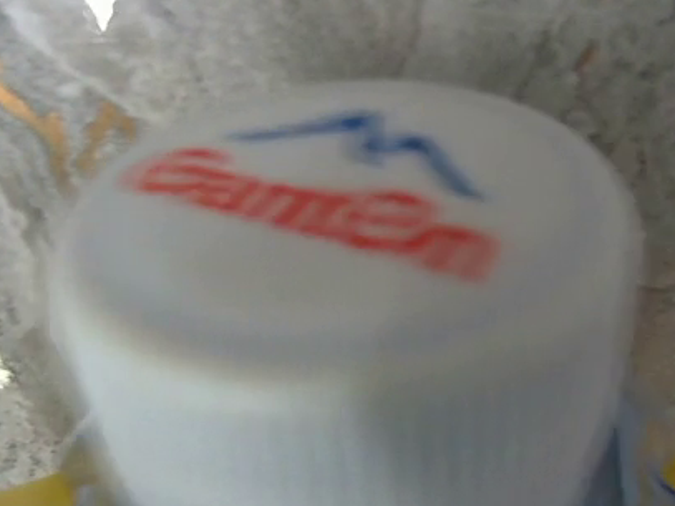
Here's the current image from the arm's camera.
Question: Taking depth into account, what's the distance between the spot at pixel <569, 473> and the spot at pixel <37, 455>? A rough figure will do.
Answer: approximately 70mm

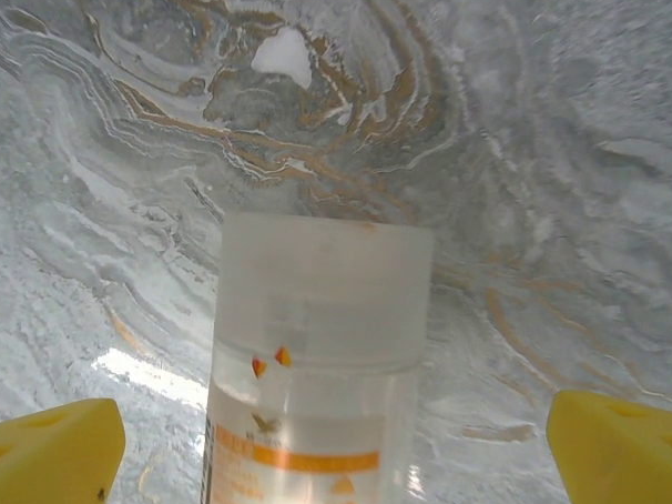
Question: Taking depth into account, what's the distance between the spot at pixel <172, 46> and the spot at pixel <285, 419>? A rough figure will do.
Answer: approximately 129mm

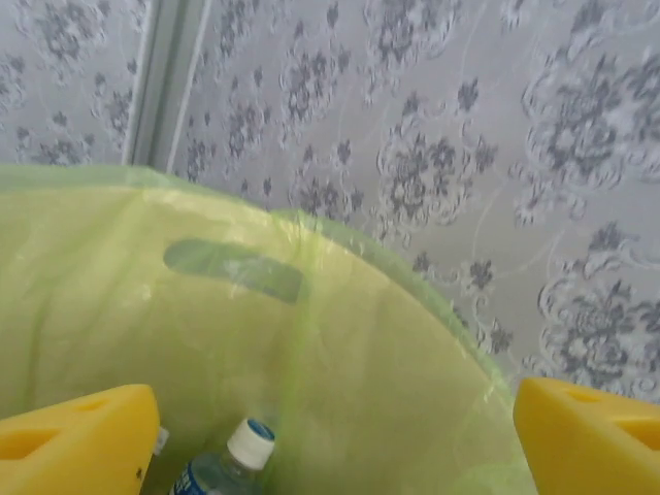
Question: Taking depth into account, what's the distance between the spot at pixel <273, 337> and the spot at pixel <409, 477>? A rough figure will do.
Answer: approximately 113mm

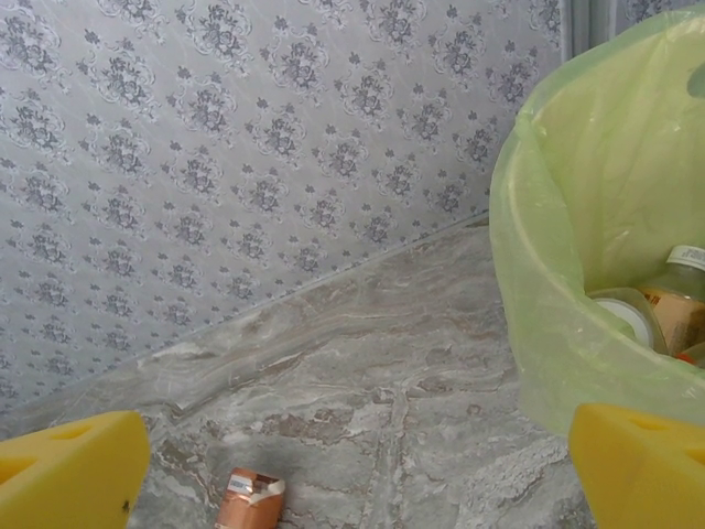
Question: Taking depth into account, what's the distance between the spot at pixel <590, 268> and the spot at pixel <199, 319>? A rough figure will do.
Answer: approximately 574mm

